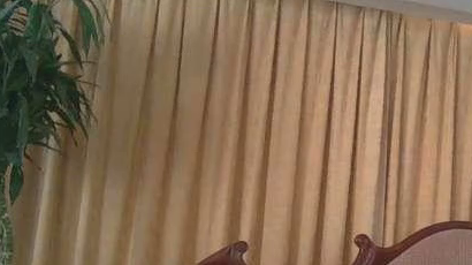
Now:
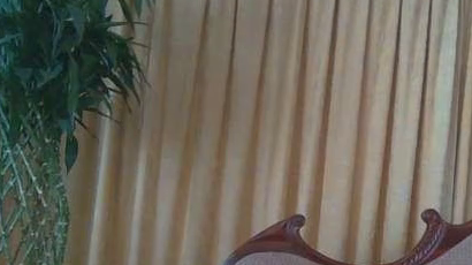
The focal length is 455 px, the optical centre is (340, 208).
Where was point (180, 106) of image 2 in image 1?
[125, 139]
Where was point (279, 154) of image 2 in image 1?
[222, 185]
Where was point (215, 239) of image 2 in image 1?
out of view
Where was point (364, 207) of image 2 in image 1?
[303, 234]
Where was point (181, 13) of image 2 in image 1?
[127, 51]
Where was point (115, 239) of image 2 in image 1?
out of view
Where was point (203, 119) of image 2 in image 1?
[148, 151]
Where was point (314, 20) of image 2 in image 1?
[255, 61]
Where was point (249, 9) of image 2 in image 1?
[193, 50]
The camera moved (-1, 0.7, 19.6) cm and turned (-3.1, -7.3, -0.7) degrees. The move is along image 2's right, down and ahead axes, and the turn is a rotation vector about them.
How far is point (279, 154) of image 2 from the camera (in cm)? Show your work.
In image 1: (222, 185)
Lens distortion: small
Corrected for the turn = (222, 185) rotated by (3.1, 7.3, 0.7) degrees = (282, 160)
Shift in y = 160 − 154 = 6 px, too small to triangulate
Depth by eye ≈ 238.7 cm
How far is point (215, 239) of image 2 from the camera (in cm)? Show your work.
In image 1: out of view, so can't triangulate
Depth by eye ≈ 239.2 cm
